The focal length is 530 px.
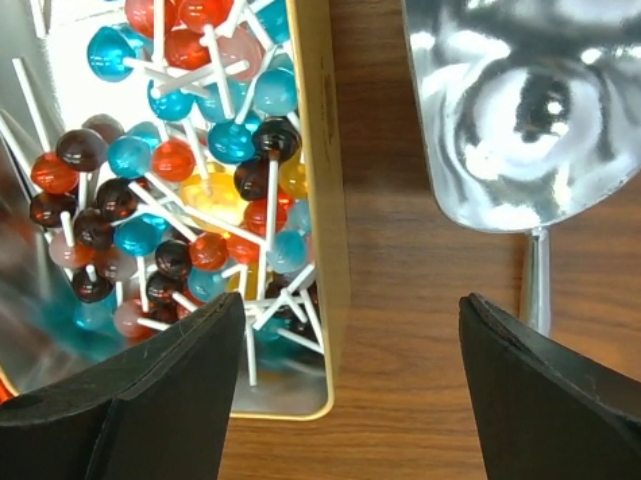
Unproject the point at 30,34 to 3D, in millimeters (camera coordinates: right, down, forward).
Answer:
(-88, -63, 166)

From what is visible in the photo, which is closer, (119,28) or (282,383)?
(119,28)

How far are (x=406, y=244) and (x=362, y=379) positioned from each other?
7.4cm

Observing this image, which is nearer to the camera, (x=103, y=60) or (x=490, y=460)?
(x=490, y=460)

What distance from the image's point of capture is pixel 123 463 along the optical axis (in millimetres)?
76

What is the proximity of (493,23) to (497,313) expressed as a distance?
0.067m

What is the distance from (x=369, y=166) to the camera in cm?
17.7

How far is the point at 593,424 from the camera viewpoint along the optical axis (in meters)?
0.066

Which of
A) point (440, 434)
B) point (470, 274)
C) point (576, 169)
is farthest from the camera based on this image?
point (440, 434)

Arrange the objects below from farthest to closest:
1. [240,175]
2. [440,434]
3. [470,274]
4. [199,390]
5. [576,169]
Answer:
[440,434] → [470,274] → [240,175] → [576,169] → [199,390]

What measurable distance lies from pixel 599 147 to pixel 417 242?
7.2 centimetres

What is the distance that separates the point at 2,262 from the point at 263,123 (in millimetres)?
117

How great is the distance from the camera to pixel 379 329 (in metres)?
0.216

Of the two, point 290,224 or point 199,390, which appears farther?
point 290,224

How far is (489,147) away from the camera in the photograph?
135mm

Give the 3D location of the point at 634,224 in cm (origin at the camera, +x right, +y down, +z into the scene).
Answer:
(10.7, -0.5, 17.4)

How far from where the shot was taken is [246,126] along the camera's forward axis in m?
0.165

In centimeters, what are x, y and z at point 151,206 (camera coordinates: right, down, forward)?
(-5.7, -1.1, 18.4)

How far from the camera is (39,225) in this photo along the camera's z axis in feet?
0.619

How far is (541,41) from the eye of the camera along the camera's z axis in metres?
0.121

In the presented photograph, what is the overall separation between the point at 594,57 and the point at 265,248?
0.113 metres

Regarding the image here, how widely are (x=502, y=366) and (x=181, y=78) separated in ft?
0.358

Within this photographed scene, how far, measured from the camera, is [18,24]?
165 millimetres
